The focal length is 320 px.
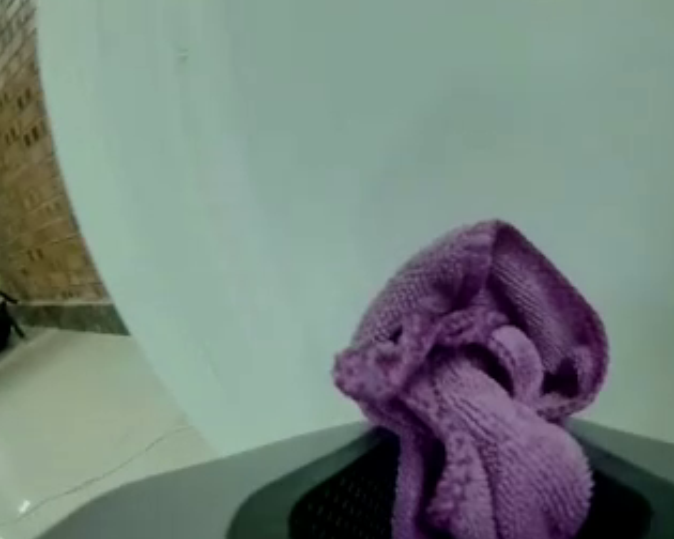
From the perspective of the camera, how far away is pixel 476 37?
0.547ft

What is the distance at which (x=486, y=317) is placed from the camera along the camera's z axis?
82 millimetres

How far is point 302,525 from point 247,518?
0.49 inches

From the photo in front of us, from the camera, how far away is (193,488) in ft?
0.237

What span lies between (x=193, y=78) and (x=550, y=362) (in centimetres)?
31.6

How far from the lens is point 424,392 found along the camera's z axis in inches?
3.10

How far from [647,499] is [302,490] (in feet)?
0.240

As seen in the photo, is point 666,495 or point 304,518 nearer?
point 666,495

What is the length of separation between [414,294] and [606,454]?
0.065 meters

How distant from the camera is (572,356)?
0.077 m

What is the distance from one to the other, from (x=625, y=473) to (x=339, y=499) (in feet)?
0.228

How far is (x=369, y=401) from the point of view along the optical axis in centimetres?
8.4

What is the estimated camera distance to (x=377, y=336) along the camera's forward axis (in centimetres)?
8.7

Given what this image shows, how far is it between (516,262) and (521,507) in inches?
2.45

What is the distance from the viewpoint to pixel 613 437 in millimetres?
58

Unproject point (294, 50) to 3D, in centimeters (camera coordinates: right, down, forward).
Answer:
(-4.0, -15.5, 21.8)

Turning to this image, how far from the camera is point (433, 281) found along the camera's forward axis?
86 millimetres

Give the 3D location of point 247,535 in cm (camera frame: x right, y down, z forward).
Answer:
(-2.2, 5.1, 5.7)

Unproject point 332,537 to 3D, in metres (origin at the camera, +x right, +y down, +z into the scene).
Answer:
(-0.007, 0.070, 0.074)
